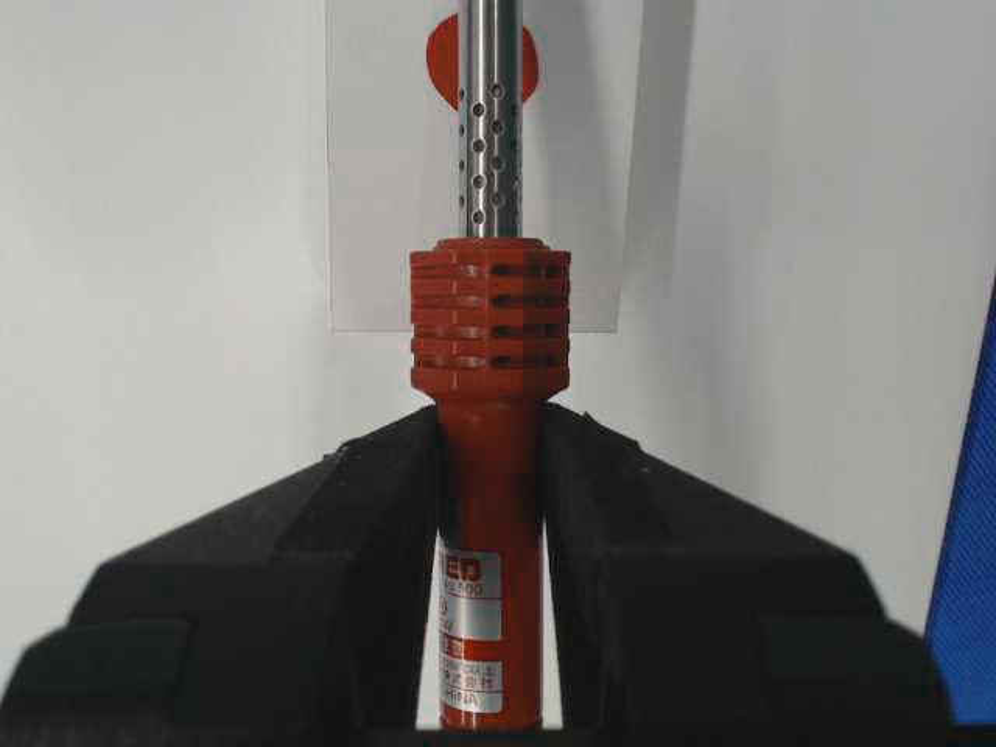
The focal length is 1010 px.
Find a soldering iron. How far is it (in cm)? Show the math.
Pixel: (486, 512)
Edge pixels: (413, 364), (568, 364)
Apparent size = 568 - 413 = 155 px
True size: about 2.4 cm
Distance = focal length * true size / apparent size = 1010 * 2.4 / 155 = 15.6 cm
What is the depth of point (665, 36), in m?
0.196
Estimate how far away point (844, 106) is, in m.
0.203
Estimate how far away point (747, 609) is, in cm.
7.7
